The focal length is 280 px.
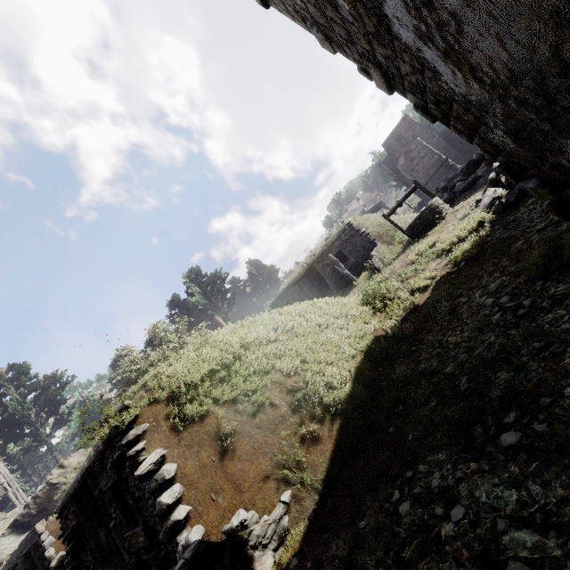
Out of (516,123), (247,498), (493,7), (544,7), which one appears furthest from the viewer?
(247,498)

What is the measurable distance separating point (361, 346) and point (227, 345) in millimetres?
2998

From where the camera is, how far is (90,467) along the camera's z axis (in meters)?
6.00

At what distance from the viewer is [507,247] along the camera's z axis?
601 centimetres

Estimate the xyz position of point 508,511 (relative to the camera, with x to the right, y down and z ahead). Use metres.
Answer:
(1.69, 1.72, 2.16)

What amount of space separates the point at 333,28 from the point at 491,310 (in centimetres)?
505

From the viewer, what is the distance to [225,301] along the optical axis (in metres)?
36.6

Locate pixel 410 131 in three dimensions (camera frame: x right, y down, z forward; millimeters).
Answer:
(14832, -18210, 33781)

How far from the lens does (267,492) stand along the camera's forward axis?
4.18 m

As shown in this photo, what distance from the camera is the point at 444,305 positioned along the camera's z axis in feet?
19.2

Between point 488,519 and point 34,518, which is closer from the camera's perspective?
point 488,519

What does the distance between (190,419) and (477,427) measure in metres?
4.05

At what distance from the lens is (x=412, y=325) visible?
629cm

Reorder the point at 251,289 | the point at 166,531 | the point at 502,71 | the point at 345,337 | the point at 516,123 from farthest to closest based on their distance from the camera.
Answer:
the point at 251,289 → the point at 345,337 → the point at 166,531 → the point at 516,123 → the point at 502,71

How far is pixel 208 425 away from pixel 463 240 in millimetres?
8268

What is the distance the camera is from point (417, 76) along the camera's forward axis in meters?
3.49

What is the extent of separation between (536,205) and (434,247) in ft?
11.1

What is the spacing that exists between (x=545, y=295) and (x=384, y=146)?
36.8 meters

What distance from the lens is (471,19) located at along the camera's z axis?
1928mm

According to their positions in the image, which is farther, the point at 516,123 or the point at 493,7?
the point at 516,123

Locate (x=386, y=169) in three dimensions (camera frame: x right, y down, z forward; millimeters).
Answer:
(13955, -15922, 39344)

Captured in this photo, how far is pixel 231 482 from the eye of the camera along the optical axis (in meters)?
4.25

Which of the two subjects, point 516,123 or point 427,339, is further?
point 427,339
